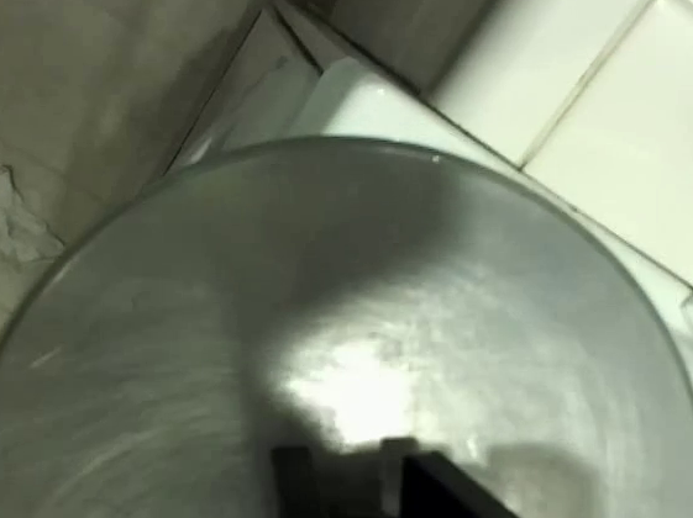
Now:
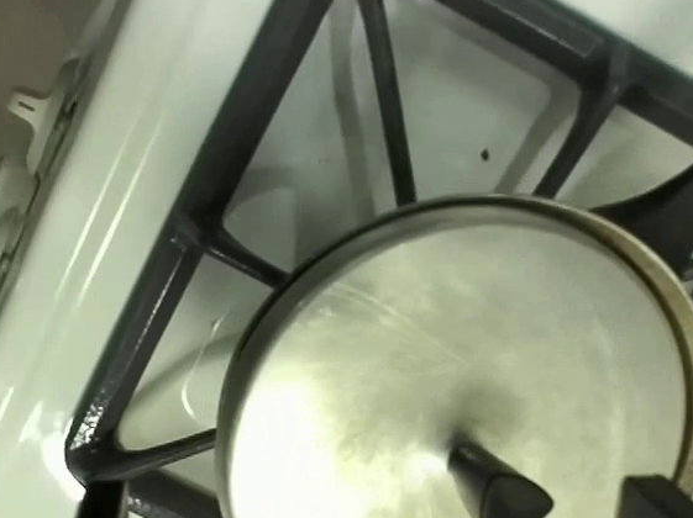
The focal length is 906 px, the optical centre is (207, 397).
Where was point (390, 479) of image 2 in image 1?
out of view
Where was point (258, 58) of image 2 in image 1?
hidden
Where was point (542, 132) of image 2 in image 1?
hidden
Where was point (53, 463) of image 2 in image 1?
out of view
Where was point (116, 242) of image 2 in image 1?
hidden
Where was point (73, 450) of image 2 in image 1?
out of view
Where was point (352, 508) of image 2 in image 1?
out of view
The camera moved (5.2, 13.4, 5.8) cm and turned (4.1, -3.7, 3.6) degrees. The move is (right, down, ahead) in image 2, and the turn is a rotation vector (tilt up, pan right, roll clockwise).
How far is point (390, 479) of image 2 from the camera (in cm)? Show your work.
In image 1: out of view, so can't triangulate
Estimated depth ≈ 30.5 cm
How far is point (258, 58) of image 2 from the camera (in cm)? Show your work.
In image 1: hidden, so can't triangulate
Estimated depth ≈ 34.0 cm
